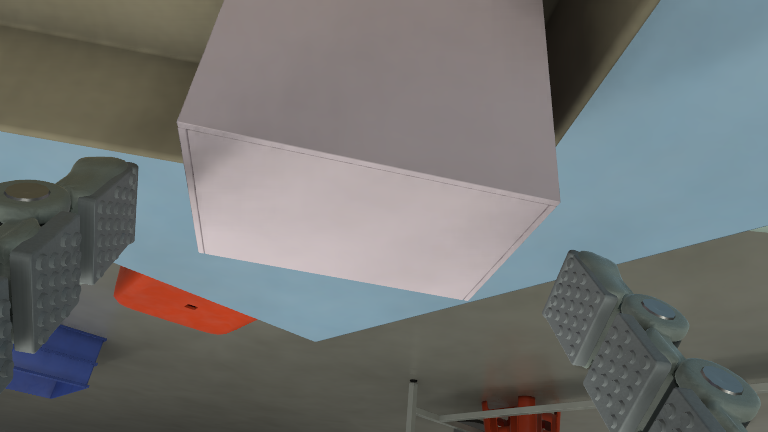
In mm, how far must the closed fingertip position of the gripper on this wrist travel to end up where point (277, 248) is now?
29

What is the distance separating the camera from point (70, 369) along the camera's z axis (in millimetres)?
3109

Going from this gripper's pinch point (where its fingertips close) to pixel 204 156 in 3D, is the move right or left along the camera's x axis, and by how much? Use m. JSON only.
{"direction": "left", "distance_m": 0.035}

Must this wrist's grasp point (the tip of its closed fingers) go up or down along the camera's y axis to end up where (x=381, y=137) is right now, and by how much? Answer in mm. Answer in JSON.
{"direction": "up", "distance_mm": 26}

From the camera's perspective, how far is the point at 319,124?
0.126 meters

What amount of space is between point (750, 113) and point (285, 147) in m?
0.236

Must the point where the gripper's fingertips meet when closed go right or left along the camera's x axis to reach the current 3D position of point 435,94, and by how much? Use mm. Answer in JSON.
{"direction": "right", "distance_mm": 21}

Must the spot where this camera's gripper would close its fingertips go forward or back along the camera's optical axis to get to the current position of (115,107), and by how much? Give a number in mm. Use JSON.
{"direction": "forward", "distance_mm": 83}

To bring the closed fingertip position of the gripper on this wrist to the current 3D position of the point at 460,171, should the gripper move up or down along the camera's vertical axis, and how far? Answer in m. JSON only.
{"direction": "up", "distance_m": 0.018}

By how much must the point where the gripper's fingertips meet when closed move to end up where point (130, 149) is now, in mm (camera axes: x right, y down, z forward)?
(-97, -35, 74)

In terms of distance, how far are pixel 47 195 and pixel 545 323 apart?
250.8cm

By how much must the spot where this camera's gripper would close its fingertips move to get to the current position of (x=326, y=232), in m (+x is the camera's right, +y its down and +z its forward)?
(-0.009, -0.003, 0.004)

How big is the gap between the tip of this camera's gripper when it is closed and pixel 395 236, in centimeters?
1.1

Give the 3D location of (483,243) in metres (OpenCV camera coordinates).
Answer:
(0.027, 0.008, 0.150)

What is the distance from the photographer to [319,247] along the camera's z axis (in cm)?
16.1

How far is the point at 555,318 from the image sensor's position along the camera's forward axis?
0.498 feet

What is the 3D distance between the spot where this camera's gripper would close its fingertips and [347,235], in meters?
0.005

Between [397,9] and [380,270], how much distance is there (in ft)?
0.253

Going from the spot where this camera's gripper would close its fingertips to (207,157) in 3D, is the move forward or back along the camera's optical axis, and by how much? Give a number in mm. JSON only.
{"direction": "back", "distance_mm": 21}

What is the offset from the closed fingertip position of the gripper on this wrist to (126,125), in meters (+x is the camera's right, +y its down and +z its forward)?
(-0.101, -0.046, 0.079)
